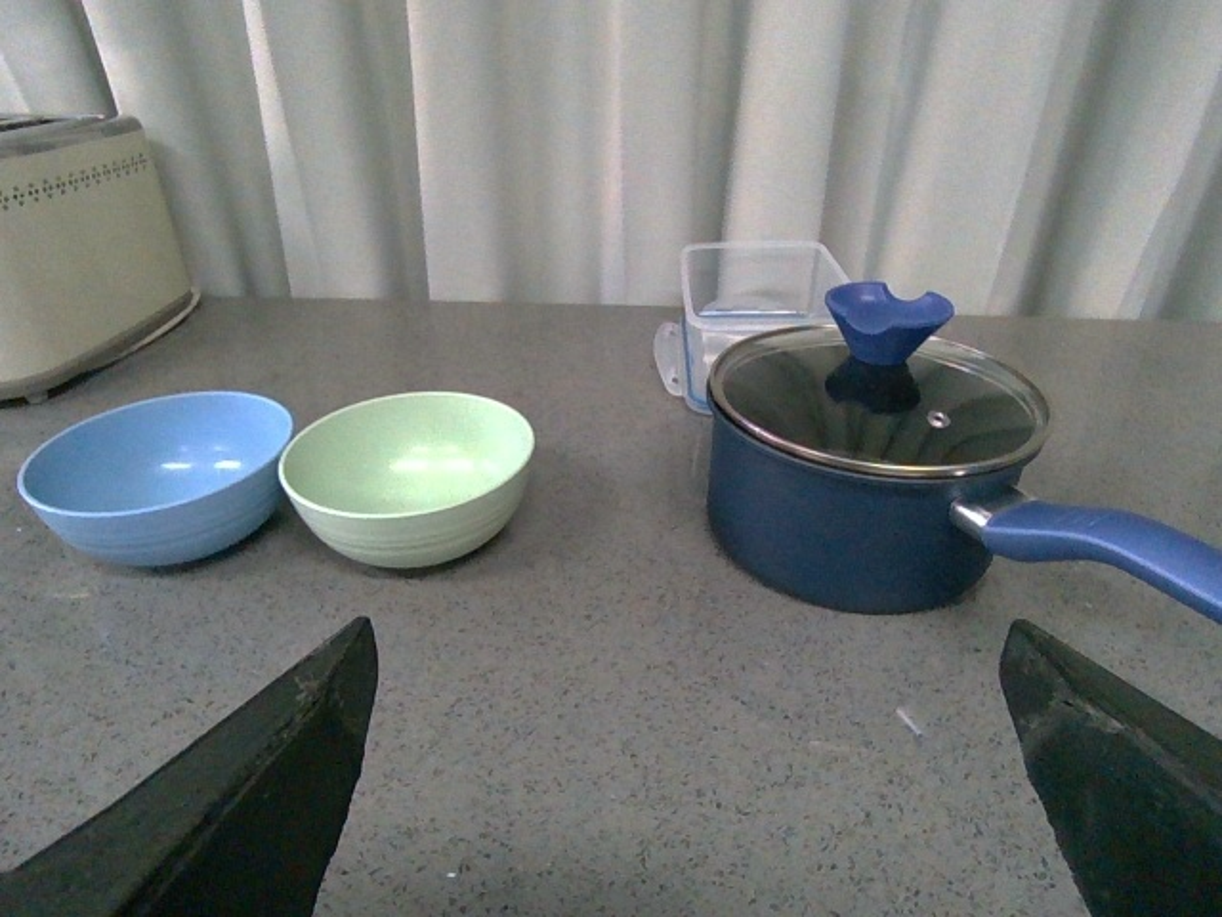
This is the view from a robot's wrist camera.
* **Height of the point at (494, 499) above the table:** 50 mm
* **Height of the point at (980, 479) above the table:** 84 mm
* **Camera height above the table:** 258 mm
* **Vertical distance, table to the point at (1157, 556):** 95 mm
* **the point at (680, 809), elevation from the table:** 0 mm
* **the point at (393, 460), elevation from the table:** 22 mm
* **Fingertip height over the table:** 187 mm
